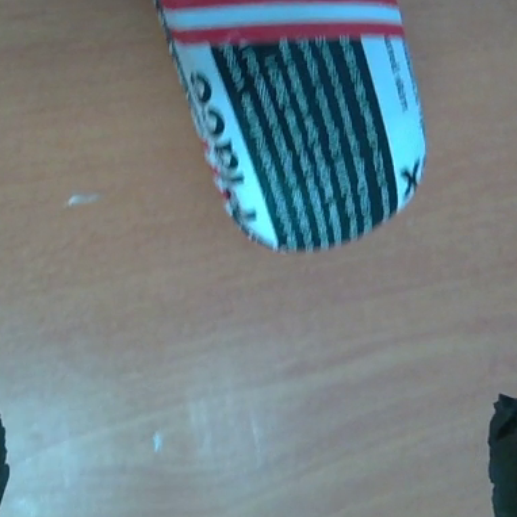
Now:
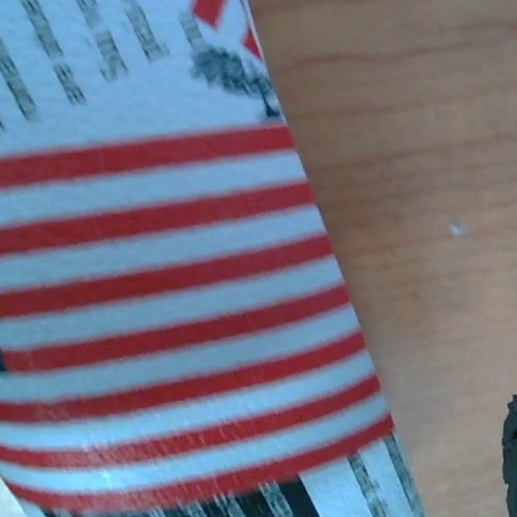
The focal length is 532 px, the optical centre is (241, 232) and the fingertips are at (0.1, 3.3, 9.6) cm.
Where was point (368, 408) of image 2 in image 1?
[395, 12]
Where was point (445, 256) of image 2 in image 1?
out of view
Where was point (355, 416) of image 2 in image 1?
[388, 12]
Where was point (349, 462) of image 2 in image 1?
[385, 42]
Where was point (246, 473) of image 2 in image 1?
[334, 26]
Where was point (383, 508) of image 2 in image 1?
[402, 85]
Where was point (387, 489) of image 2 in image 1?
[404, 74]
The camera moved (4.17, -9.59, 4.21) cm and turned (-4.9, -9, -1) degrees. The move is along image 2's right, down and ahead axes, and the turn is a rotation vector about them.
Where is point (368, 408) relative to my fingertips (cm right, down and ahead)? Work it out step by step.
In image 1: (395, 12)
Lens distortion: small
Corrected for the turn = (395, 12) rotated by (4.9, 9, 1) degrees = (504, -56)
Parallax in y = -56 − 408 = -464 px
Pixels from centre = -56 − 232 = -288 px
Depth = (focal length × move down − pixels from centre × move ahead) / parallax = (532 × (-9.59) − (-288) × 4.21) / (-464) = (-5101.88 − (-1212.48)) / (-464) = -3889.4 / (-464) = 8.4 cm
Right of the camera = (x − centre x) × depth / focal length = (368 − 241) × 8.4 / 532 = 2.0 cm
Down from the camera = (y − centre y) × depth / focal length = (408 − 232) × 8.4 / 532 = 2.8 cm
Offset = (right, down, depth) − fingertips = (2.0, 2.8, 8.4) − (0.1, 3.3, 9.6) = (1.9, -0.5, -1.2) cm
Between the fingers? yes
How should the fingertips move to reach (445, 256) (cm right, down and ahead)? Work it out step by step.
In image 1: out of view, so can't triangulate
Depth by eye ≈ 11.0 cm
Right of the camera = (x − centre x) × depth / focal length = (445 − 241) × 11.0 / 532 = 4.2 cm
Down from the camera = (y − centre y) × depth / focal length = (256 − 232) × 11.0 / 532 = 0.5 cm
Offset = (right, down, depth) − fingertips = (4.2, 0.5, 11.0) − (0.1, 3.3, 9.6) = (4.1, -2.8, 1.4) cm
Between the fingers? no
